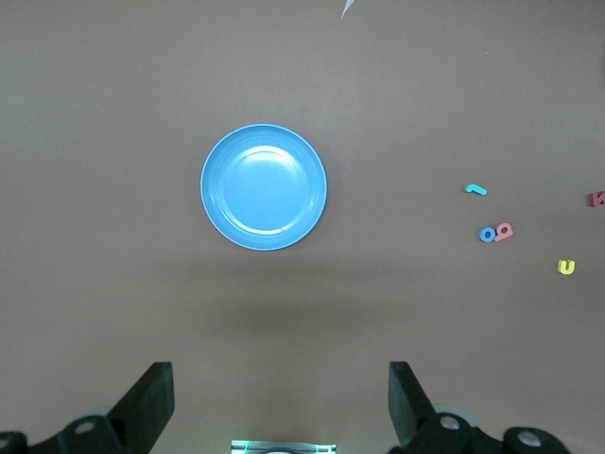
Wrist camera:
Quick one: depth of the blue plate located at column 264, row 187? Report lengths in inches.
23.3 inches
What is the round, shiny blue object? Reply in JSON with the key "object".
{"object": "plate"}
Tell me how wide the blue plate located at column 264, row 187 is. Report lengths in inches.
7.8 inches
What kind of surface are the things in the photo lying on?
They are lying on a plain, smooth, greyish-brown surface.
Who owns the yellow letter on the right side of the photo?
The photo can't show who owns the yellow letter.
